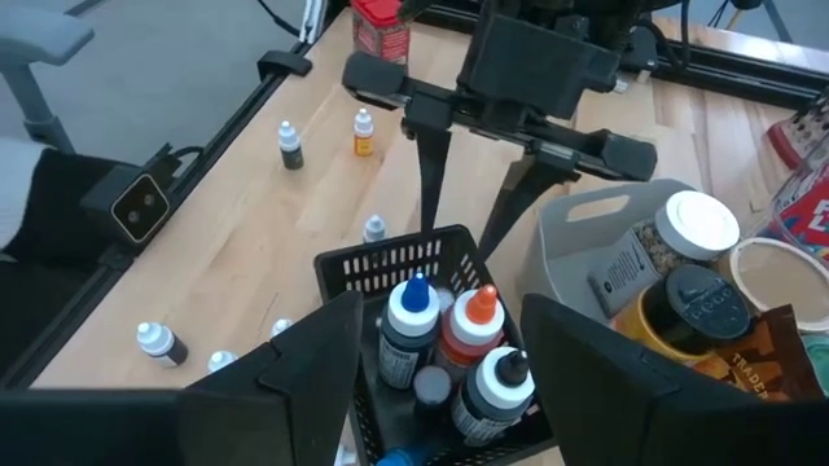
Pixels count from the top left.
The distance from the camera to the blue-capped bottle seen at (412, 310) is 22.1 centimeters.
The distance from the camera to the orange-tipped bottle seen at (473, 319) is 21.8 centimeters.
The distance from the camera to the basket seen at (367, 267) is 31.1 centimeters.
The distance from the camera to the seasoning packet is 20.8 centimeters.
